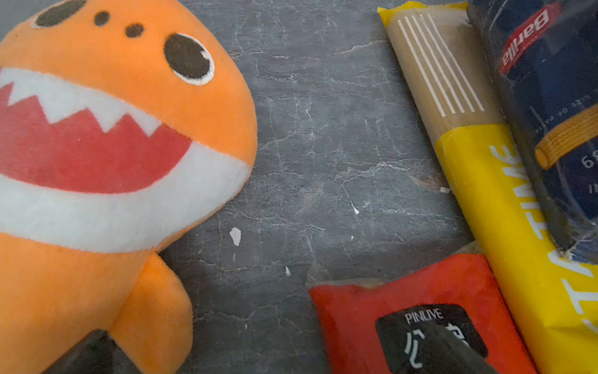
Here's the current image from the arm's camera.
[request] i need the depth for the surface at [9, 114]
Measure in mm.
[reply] That's 97 mm.
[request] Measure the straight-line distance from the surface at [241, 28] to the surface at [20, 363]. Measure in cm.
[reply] roughly 27.0 cm
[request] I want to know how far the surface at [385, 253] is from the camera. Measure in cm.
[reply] That's 17.9 cm.
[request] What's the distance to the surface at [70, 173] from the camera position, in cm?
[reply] It's 9.7 cm away.
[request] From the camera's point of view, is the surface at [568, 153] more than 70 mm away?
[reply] yes
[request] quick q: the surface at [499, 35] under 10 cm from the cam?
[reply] no
